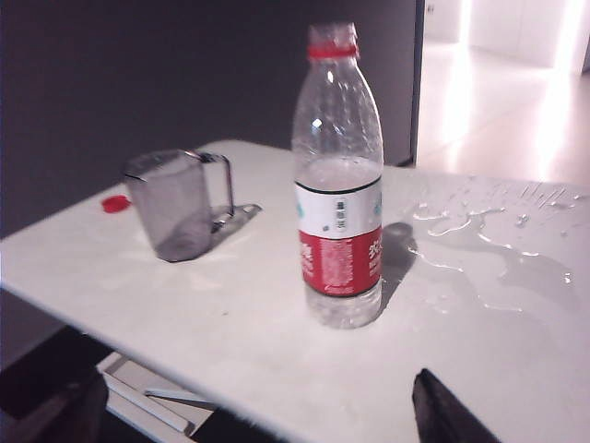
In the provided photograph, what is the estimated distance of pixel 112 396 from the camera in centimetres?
62.4

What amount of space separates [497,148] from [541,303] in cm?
273.5

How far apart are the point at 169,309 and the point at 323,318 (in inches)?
5.78

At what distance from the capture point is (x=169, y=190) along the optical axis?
1.346 feet

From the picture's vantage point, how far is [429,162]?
269.0 cm

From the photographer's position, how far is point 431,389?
0.092 meters

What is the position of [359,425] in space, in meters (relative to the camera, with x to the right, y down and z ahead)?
(0.039, 0.133, 0.275)

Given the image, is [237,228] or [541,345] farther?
[237,228]

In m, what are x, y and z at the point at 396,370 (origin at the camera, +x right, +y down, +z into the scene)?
(0.071, 0.110, 0.310)

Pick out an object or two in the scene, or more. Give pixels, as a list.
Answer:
- mineral water bottle (339,176)

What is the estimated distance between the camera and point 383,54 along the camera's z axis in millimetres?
2266

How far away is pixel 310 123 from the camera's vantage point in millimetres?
278

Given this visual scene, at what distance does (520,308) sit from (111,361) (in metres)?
0.609

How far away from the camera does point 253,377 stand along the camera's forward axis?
12.37 inches

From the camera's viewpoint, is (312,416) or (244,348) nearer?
(312,416)

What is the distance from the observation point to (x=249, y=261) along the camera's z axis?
45.1cm

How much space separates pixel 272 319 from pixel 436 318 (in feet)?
0.459
